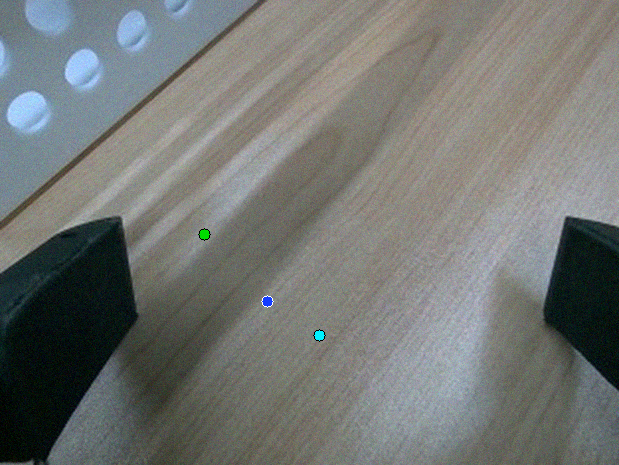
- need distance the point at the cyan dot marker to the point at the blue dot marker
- about 1.4 cm
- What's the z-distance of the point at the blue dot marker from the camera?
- about 10.0 cm
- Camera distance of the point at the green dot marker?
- about 10.7 cm
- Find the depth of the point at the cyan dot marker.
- about 9.7 cm
